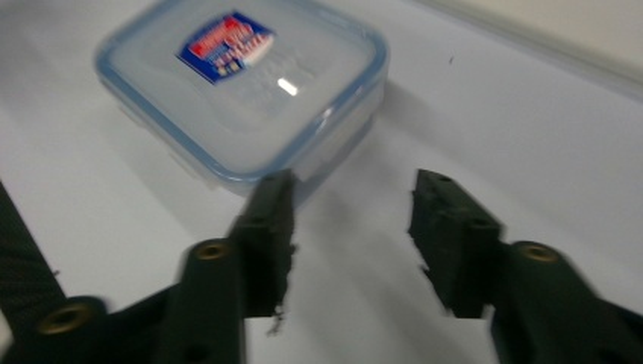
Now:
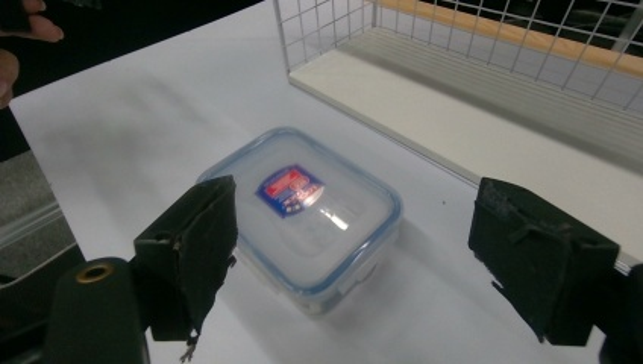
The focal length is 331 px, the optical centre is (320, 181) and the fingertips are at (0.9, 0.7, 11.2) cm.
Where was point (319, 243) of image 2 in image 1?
[265, 113]
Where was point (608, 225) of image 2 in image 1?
out of view
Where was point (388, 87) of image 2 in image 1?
out of view
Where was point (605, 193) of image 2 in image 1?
out of view
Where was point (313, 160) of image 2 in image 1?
[258, 2]
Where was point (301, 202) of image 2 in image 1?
[240, 60]
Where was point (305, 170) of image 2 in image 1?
[247, 17]
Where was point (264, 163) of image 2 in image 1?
[191, 14]
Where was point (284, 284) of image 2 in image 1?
[214, 171]
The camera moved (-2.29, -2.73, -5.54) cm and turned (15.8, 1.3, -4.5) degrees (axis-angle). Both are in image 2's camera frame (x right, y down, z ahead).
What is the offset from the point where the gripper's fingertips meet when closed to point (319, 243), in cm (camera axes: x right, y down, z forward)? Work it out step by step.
In image 1: (265, 113)
Lens distortion: small
With the camera's turn undone = (265, 113) rotated by (-15.8, -1.3, 4.5) degrees = (260, 201)
Parallax in x = 260 − 319 = -59 px
Pixels from centre = 260 − 320 = -60 px
Depth = (focal length × move right − pixels from centre × move ahead) ÷ parallax = (331 × (-2.29) − (-60) × (-5.54)) ÷ (-59) = (-757.99 − 332.4) ÷ (-59) = -1090.39 ÷ (-59) = 18.5 cm
Right of the camera = (x − centre x) × depth ÷ focal length = (319 − 320) × 18.5 ÷ 331 = -0.1 cm
Down from the camera = (y − centre y) × depth ÷ focal length = (243 − 181) × 18.5 ÷ 331 = 3.5 cm
Offset = (right, down, depth) − fingertips = (-0.1, 3.5, 18.5) − (0.9, 0.7, 11.2) = (-1.0, 2.8, 7.3) cm
Is that point where the fingertips would close? no
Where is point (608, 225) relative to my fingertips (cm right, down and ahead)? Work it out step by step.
In image 1: out of view, so can't triangulate
Depth ≈ 21.9 cm
Right of the camera ≈ 19.3 cm
Down from the camera ≈ 2.9 cm
Offset = (right, down, depth) − fingertips = (19.3, 2.9, 21.9) − (0.9, 0.7, 11.2) = (18.4, 2.2, 10.7) cm
Is that point where the fingertips would close? no
